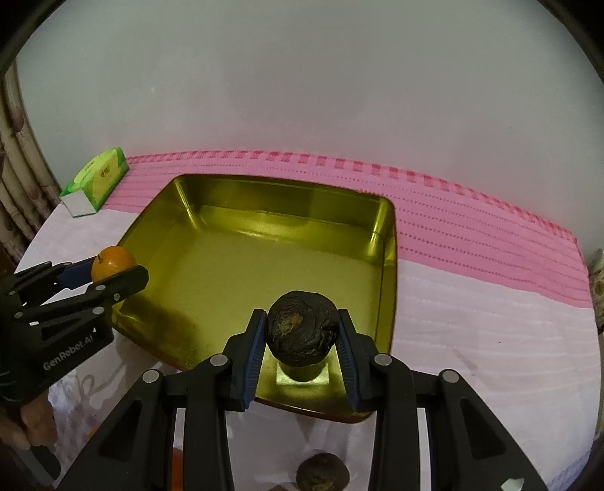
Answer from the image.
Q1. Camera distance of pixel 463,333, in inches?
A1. I'd say 6.2 inches.

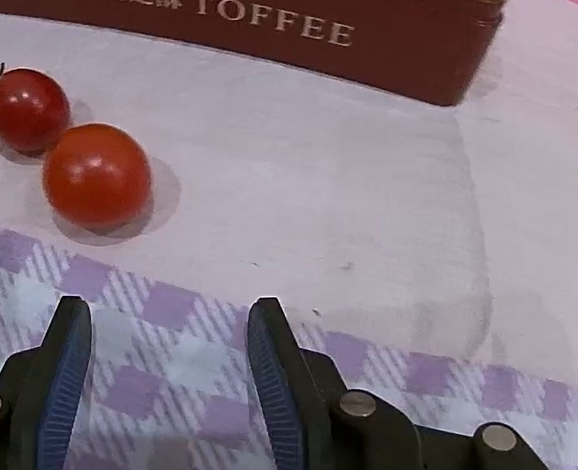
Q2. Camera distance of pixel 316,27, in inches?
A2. I'd say 6.5 inches.

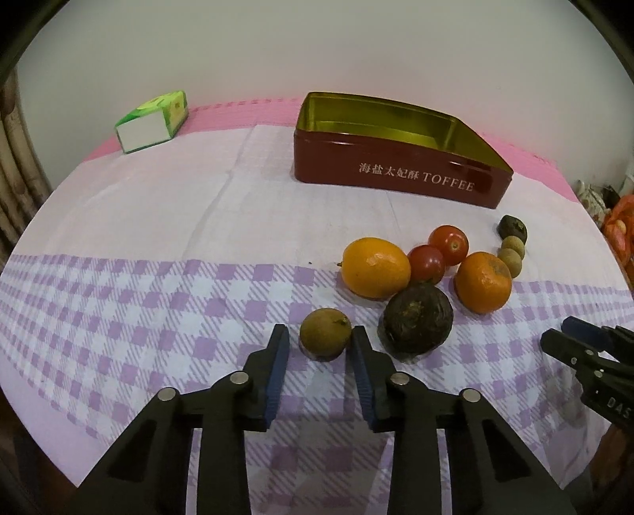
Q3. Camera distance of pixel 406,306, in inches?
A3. I'd say 4.6 inches.

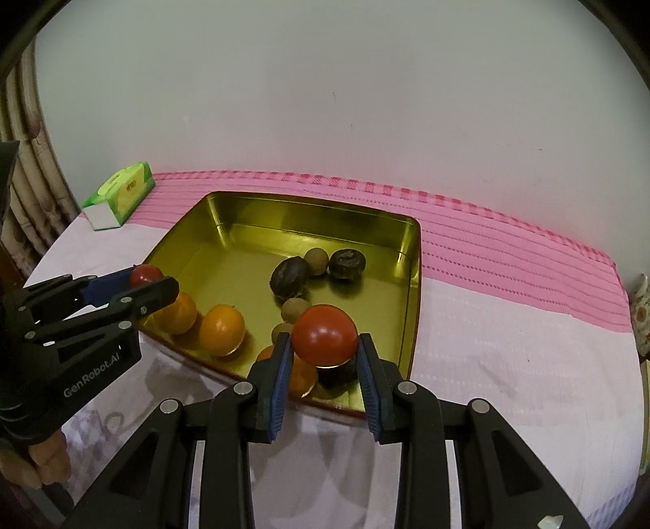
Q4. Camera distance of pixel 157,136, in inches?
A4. I'd say 14.3 inches.

